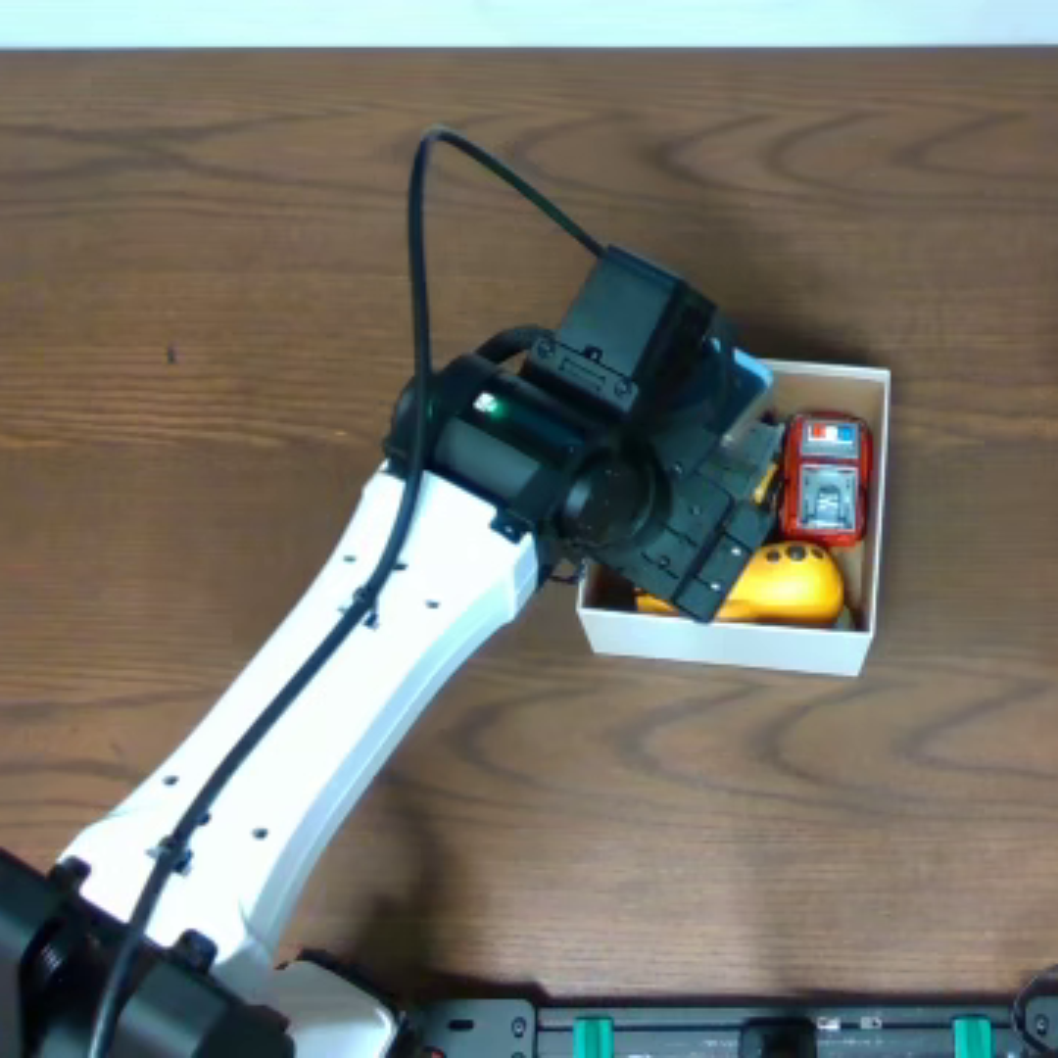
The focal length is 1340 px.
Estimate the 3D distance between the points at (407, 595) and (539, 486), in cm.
6.2
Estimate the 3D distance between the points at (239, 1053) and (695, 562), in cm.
31.6
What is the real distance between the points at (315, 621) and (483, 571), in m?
0.06
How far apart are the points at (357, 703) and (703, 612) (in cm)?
26.2
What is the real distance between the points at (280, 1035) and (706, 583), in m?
0.30
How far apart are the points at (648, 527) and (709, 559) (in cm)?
5.2
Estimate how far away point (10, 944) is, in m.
0.39
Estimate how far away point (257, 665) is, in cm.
44.5
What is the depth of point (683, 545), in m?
0.66
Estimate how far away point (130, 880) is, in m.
0.41
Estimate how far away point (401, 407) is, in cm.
51.6
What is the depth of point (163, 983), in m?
0.39
